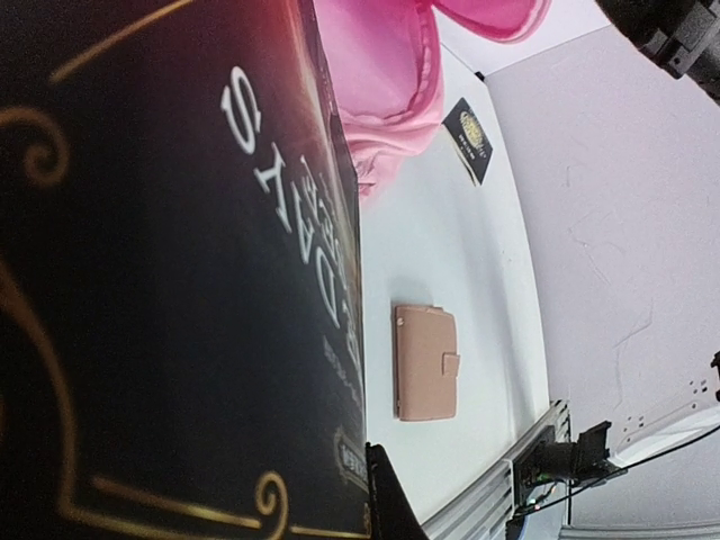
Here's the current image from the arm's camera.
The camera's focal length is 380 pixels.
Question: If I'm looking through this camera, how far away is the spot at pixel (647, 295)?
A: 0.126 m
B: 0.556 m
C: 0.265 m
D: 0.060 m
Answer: B

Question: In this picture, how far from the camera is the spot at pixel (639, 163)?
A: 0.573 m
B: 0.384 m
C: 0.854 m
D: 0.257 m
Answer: A

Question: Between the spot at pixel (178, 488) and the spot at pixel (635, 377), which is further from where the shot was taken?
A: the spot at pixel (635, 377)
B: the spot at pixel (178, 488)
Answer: A

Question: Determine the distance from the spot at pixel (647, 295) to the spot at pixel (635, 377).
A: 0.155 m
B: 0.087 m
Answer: A

